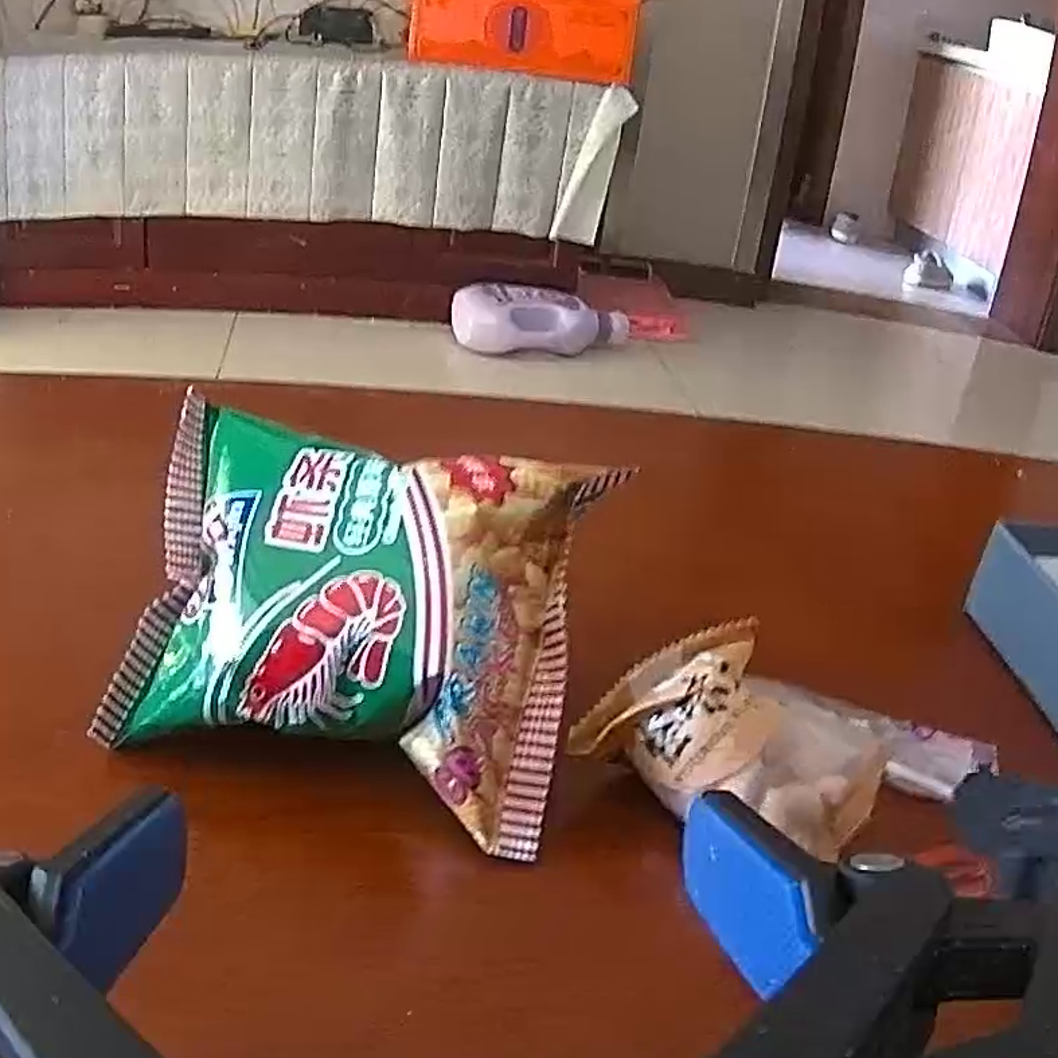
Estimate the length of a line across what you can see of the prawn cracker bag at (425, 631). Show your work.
Real size ≈ 11.3 cm
Edge pixels: (166, 568), (565, 665)
Size in pixels = sqrt((565 - 166)^2 + (665 - 568)^2) = 411 px
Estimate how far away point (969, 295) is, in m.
2.84
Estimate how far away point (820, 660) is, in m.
0.33
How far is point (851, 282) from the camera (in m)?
2.68
